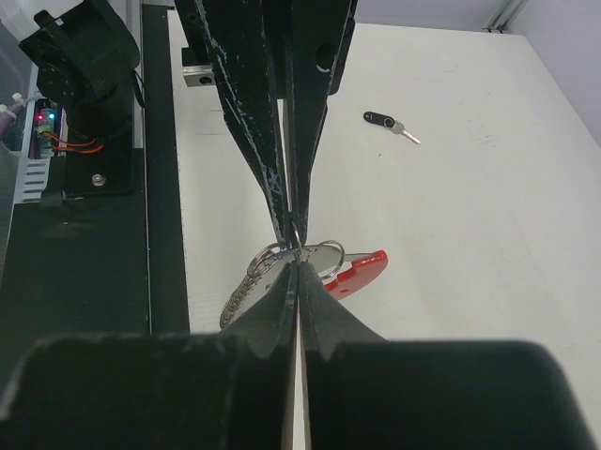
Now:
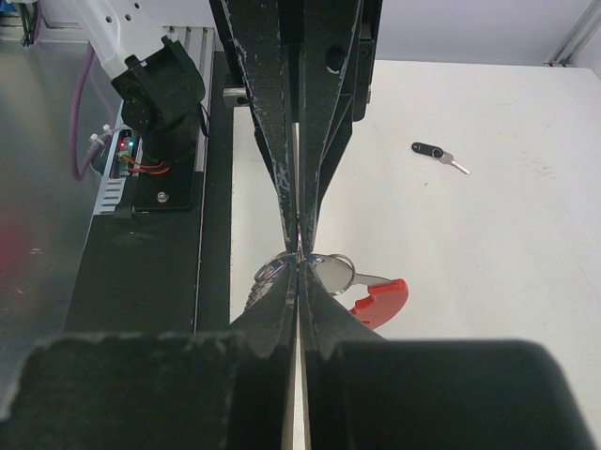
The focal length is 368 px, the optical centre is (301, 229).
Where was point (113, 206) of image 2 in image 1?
[38, 193]
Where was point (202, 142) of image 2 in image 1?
[138, 113]
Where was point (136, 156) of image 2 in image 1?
[60, 131]
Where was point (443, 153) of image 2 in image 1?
[395, 122]
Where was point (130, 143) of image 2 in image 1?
[51, 116]
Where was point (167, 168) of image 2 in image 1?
[100, 145]
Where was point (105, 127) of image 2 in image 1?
[16, 96]
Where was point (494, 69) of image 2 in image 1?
[439, 34]
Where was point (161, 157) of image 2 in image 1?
[91, 133]
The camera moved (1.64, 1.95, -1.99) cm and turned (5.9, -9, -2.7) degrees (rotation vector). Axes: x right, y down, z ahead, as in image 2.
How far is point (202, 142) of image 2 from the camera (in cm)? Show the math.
In image 1: (138, 113)
Lens distortion: small
Without the rotation = (138, 113) rotated by (-5.9, 9, 2.7) degrees = (211, 153)
Disparity in y = 153 - 142 = 11 px
Pixels from centre = 153 - 229 = -76 px
Depth = (focal length * move down - pixels from centre * move ahead) / disparity = (368 * 1.95 - (-76) * (-1.99)) / 11 = (717.6 - 151.24) / 11 = 566.36 / 11 = 51.5 cm
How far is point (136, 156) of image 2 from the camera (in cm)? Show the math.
In image 1: (60, 131)
Lens distortion: small
Without the rotation = (60, 131) rotated by (-5.9, 9, 2.7) degrees = (143, 168)
Disparity in y = 168 - 156 = 12 px
Pixels from centre = 168 - 229 = -61 px
Depth = (focal length * move down - pixels from centre * move ahead) / disparity = (368 * 1.95 - (-61) * (-1.99)) / 12 = (717.6 - 121.39) / 12 = 596.21 / 12 = 49.7 cm
